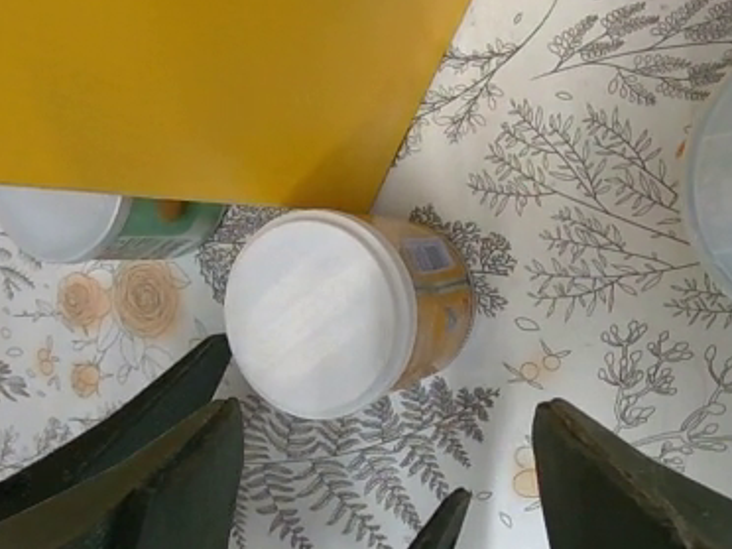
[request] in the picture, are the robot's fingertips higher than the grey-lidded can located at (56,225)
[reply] No
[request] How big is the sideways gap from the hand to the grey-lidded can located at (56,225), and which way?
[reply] Left 4.9 in
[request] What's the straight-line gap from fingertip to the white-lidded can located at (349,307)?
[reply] 3.5 in
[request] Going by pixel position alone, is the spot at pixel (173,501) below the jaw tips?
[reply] Yes
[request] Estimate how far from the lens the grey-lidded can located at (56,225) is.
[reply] 11.3 in
